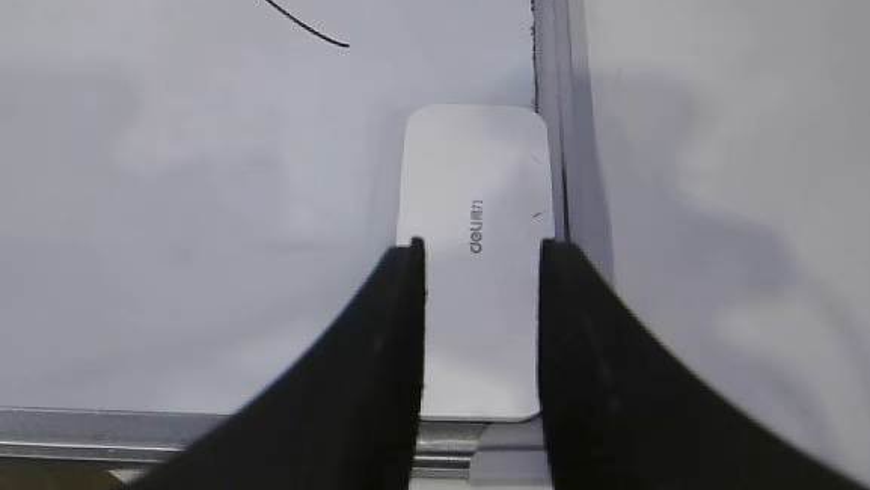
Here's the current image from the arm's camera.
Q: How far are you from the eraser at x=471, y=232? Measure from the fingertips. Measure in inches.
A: 6.5
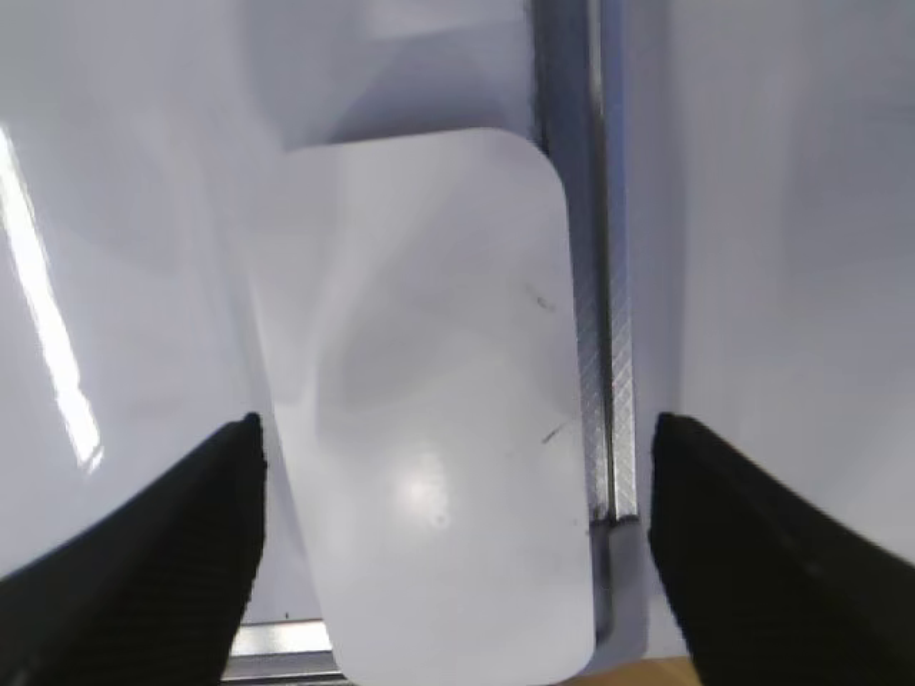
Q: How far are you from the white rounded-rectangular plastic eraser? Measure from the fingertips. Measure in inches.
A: 0.8
